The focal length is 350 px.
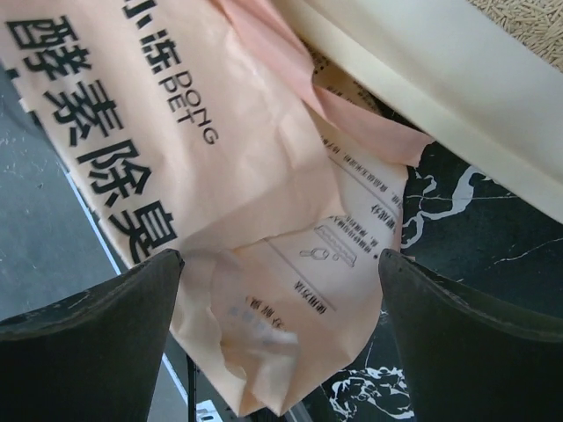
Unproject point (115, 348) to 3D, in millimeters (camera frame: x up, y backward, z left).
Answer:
(-36, -91, 45)

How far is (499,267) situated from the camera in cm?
22.7

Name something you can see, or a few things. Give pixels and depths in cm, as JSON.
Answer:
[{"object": "bag", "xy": [264, 176], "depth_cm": 15.2}]

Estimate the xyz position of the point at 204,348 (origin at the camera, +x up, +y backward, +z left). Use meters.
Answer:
(-0.057, -0.145, 0.034)

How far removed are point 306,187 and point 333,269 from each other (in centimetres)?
3.9

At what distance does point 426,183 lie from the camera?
0.769 feet

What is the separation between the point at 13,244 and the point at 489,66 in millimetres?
559

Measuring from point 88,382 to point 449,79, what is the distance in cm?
13.9

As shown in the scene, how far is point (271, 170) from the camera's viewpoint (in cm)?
15.3

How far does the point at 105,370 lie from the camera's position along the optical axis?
0.086m

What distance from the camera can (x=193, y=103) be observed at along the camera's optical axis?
5.70 inches

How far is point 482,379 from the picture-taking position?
0.073 metres

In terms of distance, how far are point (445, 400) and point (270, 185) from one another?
0.332 ft

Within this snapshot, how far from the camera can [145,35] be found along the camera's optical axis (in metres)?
0.140

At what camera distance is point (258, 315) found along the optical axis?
0.149 meters

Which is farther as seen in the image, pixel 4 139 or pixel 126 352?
pixel 4 139

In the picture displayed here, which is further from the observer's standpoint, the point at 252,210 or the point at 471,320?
the point at 252,210

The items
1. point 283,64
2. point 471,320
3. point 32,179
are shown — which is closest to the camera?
point 471,320
